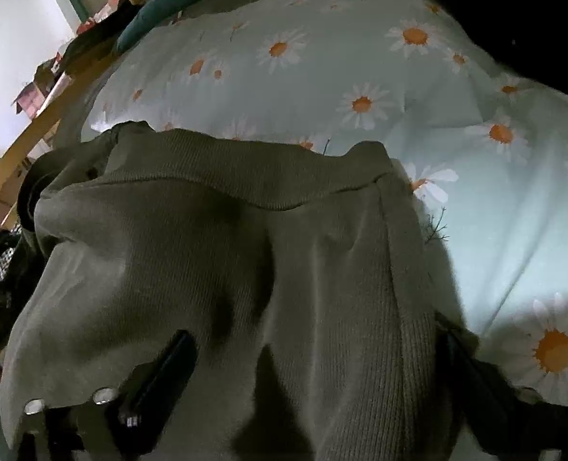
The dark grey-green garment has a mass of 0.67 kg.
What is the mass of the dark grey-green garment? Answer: The garment has a mass of 0.67 kg.
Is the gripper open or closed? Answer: Open.
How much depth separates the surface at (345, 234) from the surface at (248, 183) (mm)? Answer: ~27 mm
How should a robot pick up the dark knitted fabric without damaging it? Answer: Pinch a raised fold gently and lift slowly so the knit doesn't snag or stretch.
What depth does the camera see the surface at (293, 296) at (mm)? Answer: ~159 mm
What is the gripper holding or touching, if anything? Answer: It seems to be touching the dark fabric.
